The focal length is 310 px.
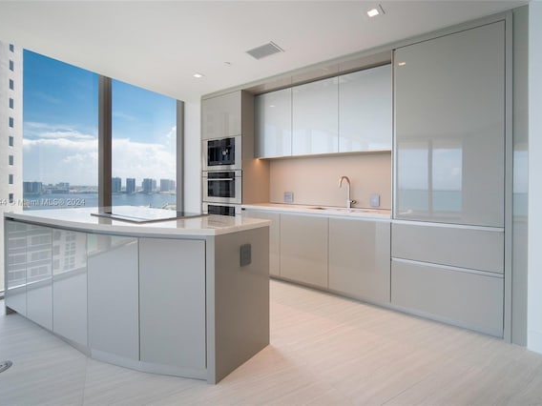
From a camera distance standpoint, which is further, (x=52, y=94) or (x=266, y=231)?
(x=52, y=94)

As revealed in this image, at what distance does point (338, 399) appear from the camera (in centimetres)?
166

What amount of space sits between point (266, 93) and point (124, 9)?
212cm

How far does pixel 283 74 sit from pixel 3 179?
10.4 feet

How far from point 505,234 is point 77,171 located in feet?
14.1

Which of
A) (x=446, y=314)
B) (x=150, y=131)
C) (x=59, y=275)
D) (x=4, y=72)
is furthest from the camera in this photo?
(x=150, y=131)

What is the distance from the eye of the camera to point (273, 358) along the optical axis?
2059 mm

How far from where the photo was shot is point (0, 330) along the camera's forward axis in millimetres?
2434

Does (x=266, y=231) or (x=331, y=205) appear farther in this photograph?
(x=331, y=205)

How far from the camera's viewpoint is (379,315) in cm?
279

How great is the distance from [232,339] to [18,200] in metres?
2.93

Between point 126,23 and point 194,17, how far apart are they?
0.57 m

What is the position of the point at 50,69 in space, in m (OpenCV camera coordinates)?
(-2.47, -1.50, 3.43)

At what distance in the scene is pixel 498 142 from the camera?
7.59 ft

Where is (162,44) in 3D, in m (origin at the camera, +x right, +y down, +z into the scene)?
(-1.01, -1.47, 2.85)

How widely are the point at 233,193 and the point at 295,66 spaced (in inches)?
70.5

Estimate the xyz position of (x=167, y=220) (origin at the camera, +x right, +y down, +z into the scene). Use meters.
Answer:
(-0.68, 0.12, 2.01)

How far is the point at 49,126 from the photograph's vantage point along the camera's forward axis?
340cm

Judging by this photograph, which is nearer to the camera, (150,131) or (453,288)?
(453,288)

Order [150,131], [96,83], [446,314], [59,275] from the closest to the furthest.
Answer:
[59,275]
[446,314]
[96,83]
[150,131]

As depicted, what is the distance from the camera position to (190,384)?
69.6 inches

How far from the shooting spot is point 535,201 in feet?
7.08

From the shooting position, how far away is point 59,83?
138 inches
